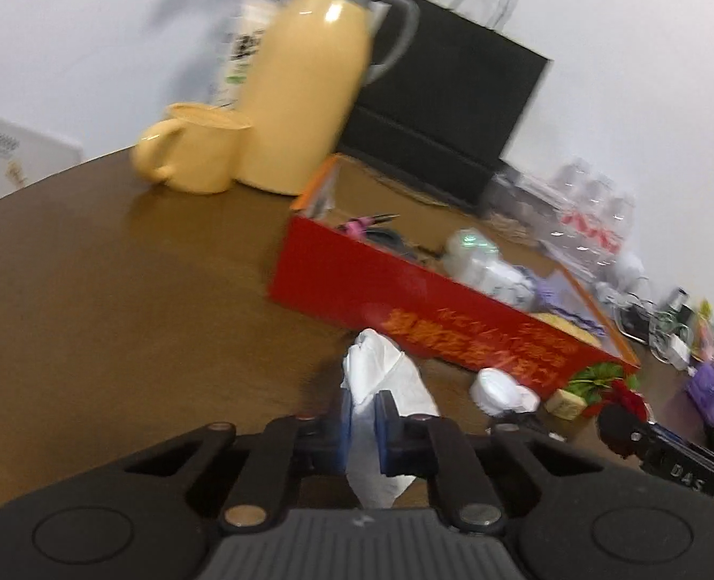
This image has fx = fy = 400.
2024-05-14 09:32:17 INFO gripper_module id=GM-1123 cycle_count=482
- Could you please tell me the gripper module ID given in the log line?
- The gripper module ID is GM-1123.
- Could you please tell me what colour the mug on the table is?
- The mug is yellow.
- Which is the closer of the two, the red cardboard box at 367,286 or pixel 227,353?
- pixel 227,353
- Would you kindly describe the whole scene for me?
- A dark gripper is reaching towards a crumpled white tissue-like item on a brown table. Behind it are an open box holding assorted items, a mug and a large jug. Clear plastic bottles, cables and other small objects sit towards the right, against a pale wall.
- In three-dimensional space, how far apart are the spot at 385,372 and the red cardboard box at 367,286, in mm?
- 130 mm
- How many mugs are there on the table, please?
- One mug.
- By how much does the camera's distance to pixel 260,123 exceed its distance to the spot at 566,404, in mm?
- 121 mm
